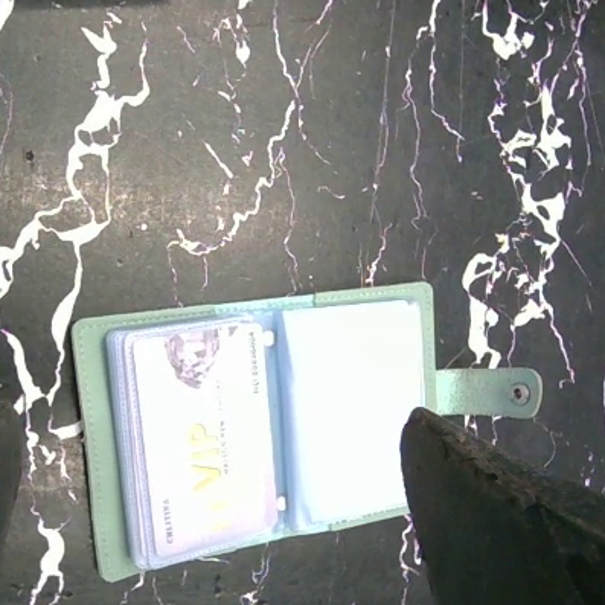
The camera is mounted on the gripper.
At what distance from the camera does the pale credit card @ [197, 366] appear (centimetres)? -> about 25.4 centimeters
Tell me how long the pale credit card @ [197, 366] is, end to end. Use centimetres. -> about 8.8 centimeters
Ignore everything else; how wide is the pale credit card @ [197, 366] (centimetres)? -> about 5.3 centimeters
